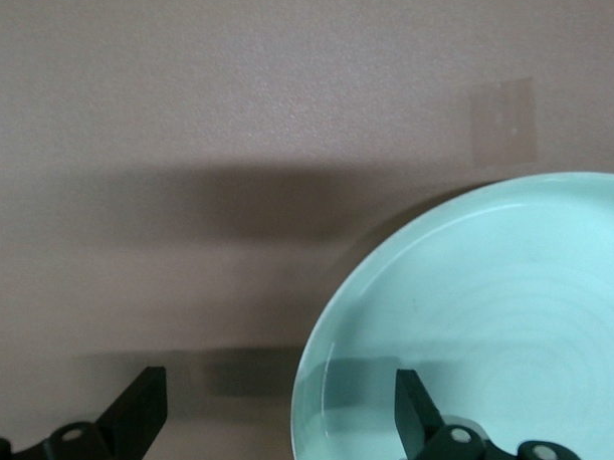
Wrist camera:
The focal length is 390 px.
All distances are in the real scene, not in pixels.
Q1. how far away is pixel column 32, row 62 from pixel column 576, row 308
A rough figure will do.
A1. My estimate is 22 cm.

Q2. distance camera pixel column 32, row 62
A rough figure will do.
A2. It's roughly 14 cm from the lens.

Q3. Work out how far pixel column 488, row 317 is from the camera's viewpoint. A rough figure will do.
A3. Roughly 15 cm.

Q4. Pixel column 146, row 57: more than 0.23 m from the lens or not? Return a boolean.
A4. false

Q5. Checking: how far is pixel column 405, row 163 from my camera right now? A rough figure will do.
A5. Somewhere near 14 cm.

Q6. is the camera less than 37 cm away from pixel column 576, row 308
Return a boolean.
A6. true

